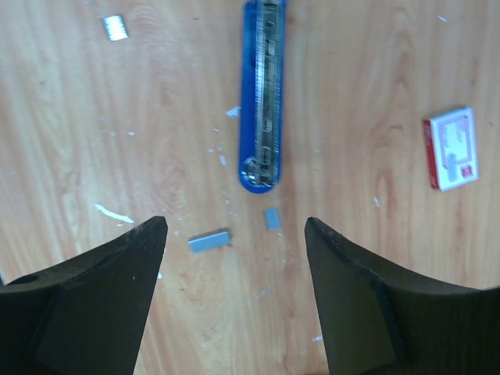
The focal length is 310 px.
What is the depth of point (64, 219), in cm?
26.3
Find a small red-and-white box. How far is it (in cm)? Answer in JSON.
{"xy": [450, 134], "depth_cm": 26.8}
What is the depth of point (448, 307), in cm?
4.5
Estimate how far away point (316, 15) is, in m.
0.242
